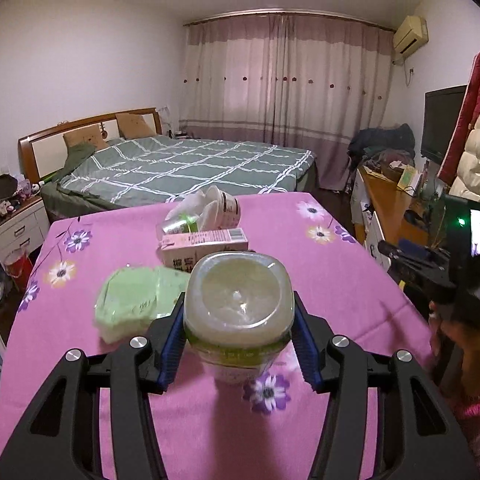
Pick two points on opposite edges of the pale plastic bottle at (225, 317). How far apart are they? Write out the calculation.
True size ~ 5.0 cm
Edge pixels: (182, 317), (294, 317)
Size in pixels = 294 - 182 = 112 px
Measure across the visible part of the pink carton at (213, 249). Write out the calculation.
True size ~ 12.6 cm
Edge pixels: (158, 255), (248, 246)
Size in pixels = sqrt((248 - 158)**2 + (255 - 246)**2) = 90 px
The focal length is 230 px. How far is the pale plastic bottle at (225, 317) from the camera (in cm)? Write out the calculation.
Depth = focal length * true size / size in pixels = 230 * 5.0 / 112 = 10.3 cm
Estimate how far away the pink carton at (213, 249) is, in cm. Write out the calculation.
Depth = focal length * true size / size in pixels = 230 * 12.6 / 90 = 32.2 cm
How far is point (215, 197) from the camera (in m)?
0.38
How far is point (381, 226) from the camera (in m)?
0.89
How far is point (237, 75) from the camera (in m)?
2.58
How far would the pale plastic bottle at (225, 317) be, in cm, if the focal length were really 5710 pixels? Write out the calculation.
Depth = focal length * true size / size in pixels = 5710 * 5.0 / 112 = 254.9 cm
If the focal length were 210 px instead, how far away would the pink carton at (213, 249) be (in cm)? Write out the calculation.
Depth = focal length * true size / size in pixels = 210 * 12.6 / 90 = 29.4 cm
